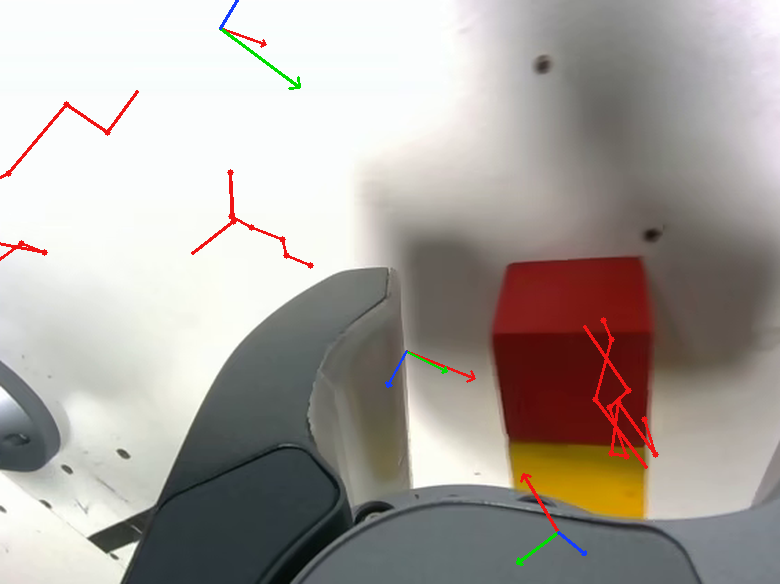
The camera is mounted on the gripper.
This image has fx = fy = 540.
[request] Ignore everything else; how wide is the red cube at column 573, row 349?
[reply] About 1.6 in
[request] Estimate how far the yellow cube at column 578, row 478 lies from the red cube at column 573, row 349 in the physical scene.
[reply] About 1.9 in
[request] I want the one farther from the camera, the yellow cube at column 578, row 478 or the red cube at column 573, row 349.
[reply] The yellow cube
